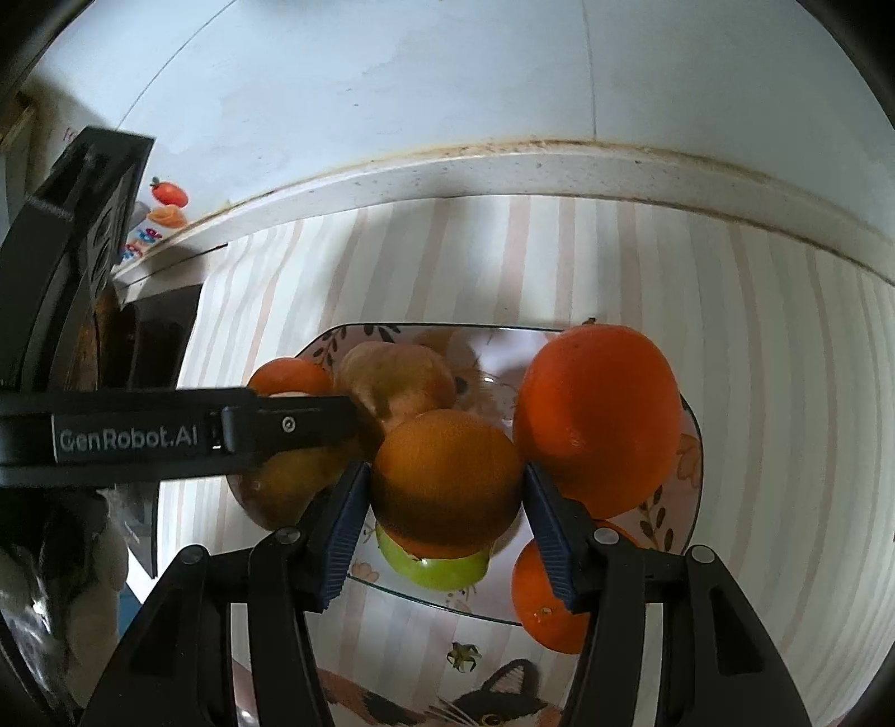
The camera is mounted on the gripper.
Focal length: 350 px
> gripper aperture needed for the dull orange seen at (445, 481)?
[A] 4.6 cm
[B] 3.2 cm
[A]
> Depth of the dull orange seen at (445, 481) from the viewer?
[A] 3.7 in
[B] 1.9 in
[A]
